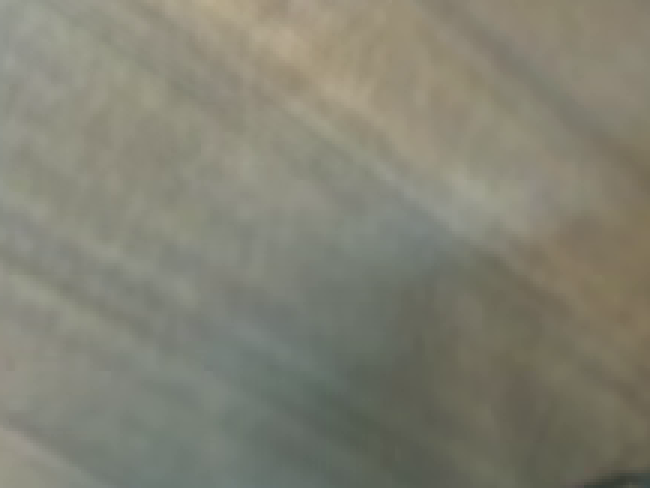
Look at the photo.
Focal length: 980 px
### what depth is the spot at (97,235) at
[inches] Number only.
11.0

### The spot at (241,169) — depth (inches)? Number only.
11.3

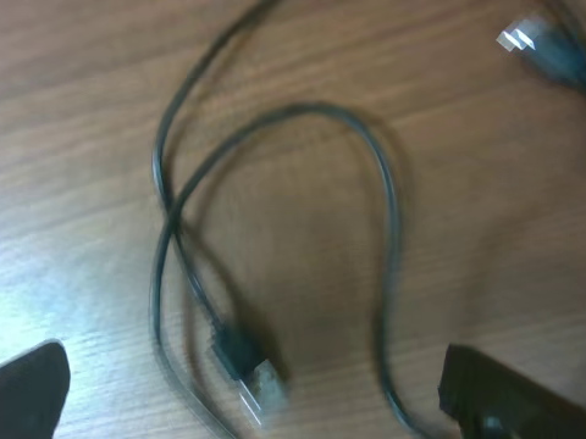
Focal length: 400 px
### what depth is the spot at (401,77) at
[inches] Number only.
5.3

### The spot at (93,101) — depth (inches)? Number only.
5.5

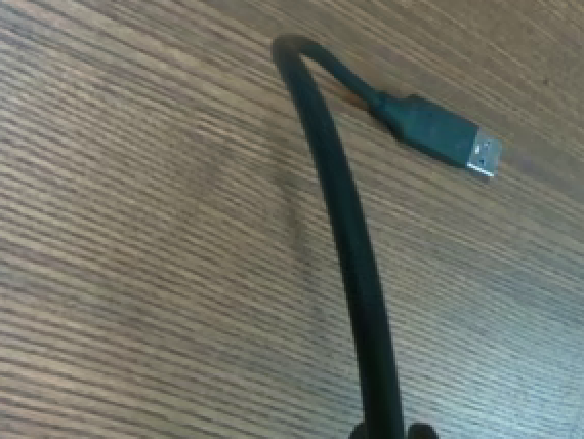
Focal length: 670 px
### what depth is the spot at (68,11) at
[inches] Number only.
6.5

### The spot at (68,282) — depth (inches)? Number only.
6.6

